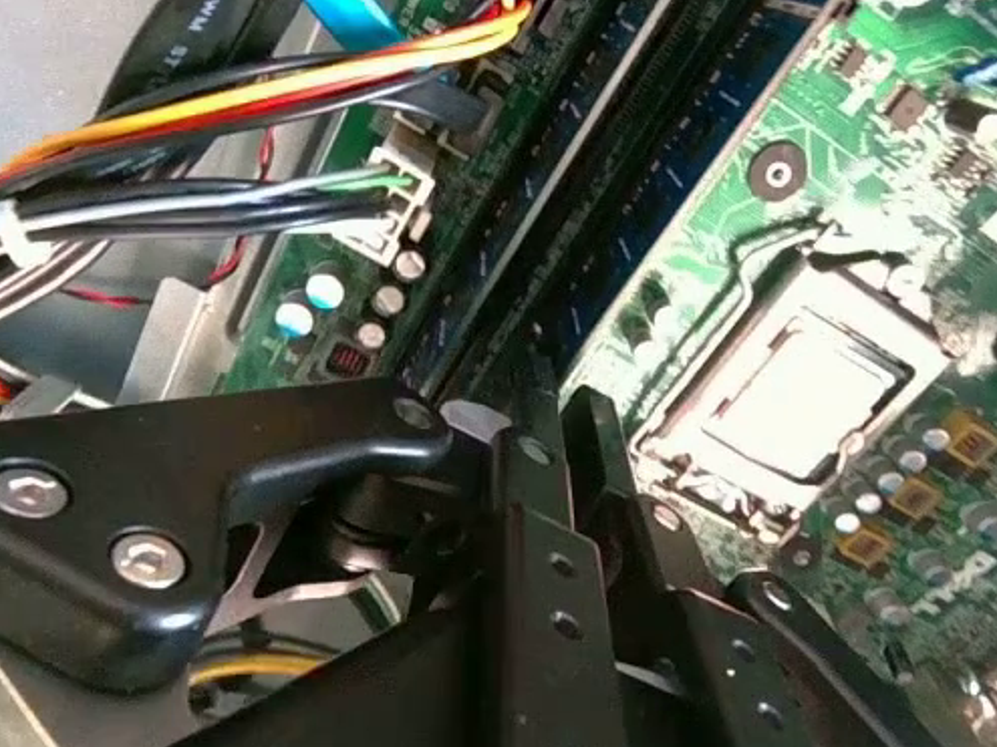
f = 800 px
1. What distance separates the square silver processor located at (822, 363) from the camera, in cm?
The camera is 18.0 centimeters from the square silver processor located at (822, 363).
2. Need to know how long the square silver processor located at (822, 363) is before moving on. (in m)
I'd put the square silver processor located at (822, 363) at 0.064 meters.
